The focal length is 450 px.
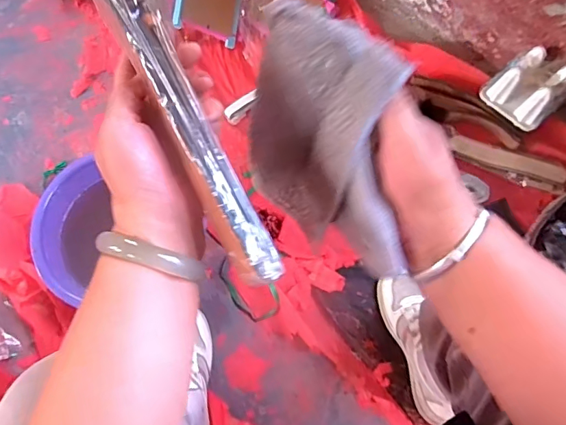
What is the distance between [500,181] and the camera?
3.015ft

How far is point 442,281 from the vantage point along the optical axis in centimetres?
30.7

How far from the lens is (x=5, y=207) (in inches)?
34.09

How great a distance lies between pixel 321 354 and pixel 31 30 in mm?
1039

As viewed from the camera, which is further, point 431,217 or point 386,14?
point 386,14

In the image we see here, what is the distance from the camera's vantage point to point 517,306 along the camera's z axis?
0.969ft

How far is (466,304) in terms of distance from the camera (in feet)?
1.00

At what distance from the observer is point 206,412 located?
2.415 feet

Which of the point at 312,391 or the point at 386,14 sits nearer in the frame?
the point at 312,391

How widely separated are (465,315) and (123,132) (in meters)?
0.24

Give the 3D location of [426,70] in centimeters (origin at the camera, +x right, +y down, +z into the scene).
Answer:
(31.1, -31.6, 101.9)

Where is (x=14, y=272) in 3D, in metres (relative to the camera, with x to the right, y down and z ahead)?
(-0.488, 0.109, 0.787)

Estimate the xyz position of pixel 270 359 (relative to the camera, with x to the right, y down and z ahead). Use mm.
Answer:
(-26, 248, 810)

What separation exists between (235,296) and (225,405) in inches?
6.86

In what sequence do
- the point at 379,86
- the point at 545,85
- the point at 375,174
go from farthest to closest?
the point at 545,85 > the point at 375,174 > the point at 379,86

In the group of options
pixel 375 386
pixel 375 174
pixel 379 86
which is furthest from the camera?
pixel 375 386

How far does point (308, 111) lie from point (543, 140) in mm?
833

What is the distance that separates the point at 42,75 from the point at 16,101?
0.339ft

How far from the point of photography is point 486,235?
0.30m

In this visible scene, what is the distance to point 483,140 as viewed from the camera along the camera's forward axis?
0.98 metres

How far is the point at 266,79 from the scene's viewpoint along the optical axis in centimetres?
31.4

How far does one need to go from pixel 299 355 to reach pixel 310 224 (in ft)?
1.67
